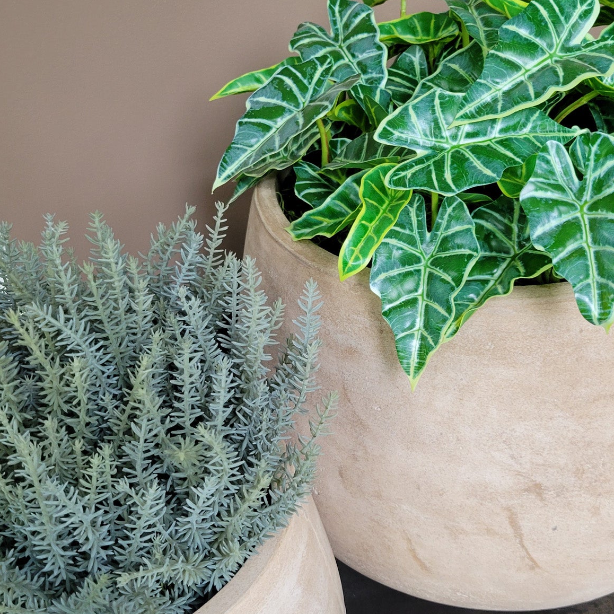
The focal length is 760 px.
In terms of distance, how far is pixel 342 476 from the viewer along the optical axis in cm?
90

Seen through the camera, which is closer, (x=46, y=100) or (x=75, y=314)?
(x=75, y=314)

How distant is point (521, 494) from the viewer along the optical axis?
32.4 inches

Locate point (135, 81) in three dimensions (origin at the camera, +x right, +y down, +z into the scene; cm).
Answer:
(-27, -36, 122)

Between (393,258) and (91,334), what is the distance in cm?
31

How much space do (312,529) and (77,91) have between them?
799 millimetres

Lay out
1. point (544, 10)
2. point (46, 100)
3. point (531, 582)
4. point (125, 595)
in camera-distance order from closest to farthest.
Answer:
1. point (125, 595)
2. point (544, 10)
3. point (531, 582)
4. point (46, 100)

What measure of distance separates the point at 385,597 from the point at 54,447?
0.69 metres

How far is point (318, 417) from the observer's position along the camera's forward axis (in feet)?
2.74

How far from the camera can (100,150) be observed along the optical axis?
127cm

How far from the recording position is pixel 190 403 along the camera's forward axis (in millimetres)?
667

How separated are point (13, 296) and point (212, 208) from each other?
63cm

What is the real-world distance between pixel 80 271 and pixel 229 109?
24.2 inches

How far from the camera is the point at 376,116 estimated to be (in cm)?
92

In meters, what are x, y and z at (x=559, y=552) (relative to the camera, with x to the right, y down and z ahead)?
(0.30, 0.29, 0.87)

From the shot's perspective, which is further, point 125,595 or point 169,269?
point 169,269

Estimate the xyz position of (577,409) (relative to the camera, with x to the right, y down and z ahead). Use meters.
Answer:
(0.28, 0.11, 0.77)

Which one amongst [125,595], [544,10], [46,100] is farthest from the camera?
[46,100]

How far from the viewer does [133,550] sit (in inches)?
23.7

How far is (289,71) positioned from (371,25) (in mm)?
116

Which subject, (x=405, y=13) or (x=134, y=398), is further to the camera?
(x=405, y=13)

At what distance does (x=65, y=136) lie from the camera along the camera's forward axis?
124 cm

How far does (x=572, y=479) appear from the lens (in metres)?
0.81
